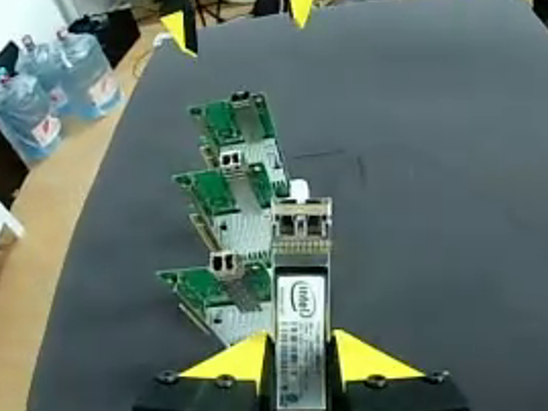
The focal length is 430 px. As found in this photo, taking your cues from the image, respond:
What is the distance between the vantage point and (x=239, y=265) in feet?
0.748

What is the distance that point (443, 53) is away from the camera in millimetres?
551

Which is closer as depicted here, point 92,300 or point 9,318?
point 92,300

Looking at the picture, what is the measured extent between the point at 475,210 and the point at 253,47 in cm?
44.5

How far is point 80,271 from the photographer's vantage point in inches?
17.71

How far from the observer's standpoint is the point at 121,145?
57.8 centimetres

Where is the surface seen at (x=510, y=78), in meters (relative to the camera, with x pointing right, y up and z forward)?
(0.315, 0.167, 0.492)

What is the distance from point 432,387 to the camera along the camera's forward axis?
0.271 feet

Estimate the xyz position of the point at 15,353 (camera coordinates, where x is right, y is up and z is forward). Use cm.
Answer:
(-92.7, -54.1, 127.0)

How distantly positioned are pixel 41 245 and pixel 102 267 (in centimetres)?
136.0

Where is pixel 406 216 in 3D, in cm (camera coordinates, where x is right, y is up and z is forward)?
(12.9, -1.2, 40.6)

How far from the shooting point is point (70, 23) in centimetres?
261.5

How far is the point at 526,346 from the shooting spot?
295 mm

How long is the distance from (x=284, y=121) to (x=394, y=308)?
283mm

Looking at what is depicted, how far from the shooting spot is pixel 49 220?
1649 mm

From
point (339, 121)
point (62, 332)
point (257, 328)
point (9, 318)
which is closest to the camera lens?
point (257, 328)

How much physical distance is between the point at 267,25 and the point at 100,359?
1.942ft

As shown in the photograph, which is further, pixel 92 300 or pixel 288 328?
pixel 92 300

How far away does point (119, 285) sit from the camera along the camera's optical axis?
1.407 feet

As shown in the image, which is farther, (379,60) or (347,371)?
(379,60)

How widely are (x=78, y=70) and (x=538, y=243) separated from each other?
80.41 inches

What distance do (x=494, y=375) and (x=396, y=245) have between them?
15.3 cm

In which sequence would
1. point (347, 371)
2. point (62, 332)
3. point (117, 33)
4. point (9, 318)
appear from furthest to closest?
point (117, 33) > point (9, 318) > point (62, 332) > point (347, 371)
